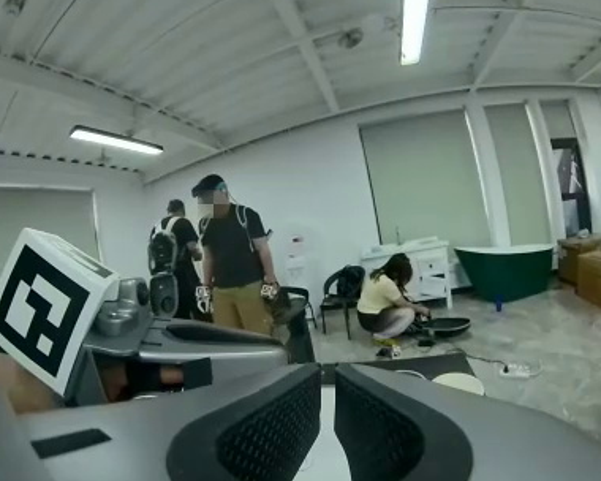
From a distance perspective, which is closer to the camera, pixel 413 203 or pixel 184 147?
pixel 413 203

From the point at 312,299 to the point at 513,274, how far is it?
255.0 centimetres

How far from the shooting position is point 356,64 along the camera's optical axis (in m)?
2.235

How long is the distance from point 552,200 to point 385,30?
3.082m

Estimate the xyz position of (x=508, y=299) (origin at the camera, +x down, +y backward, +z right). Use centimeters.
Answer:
(66.3, -201.9, 228.1)

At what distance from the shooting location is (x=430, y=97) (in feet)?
8.894

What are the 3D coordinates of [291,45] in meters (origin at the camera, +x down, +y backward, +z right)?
(-1.652, -1.712, -0.115)

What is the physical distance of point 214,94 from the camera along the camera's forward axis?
2472 millimetres

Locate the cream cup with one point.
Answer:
(457, 383)

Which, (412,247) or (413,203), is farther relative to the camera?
(413,203)

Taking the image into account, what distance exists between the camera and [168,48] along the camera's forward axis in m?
1.641

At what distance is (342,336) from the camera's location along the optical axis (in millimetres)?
2431

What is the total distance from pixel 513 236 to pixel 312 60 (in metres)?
3.268

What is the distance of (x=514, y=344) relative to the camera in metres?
1.344

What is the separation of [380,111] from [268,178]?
187.0cm

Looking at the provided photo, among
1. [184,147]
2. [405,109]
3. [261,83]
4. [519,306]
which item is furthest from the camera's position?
[184,147]

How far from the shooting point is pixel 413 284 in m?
2.507

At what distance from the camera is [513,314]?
5.808 feet
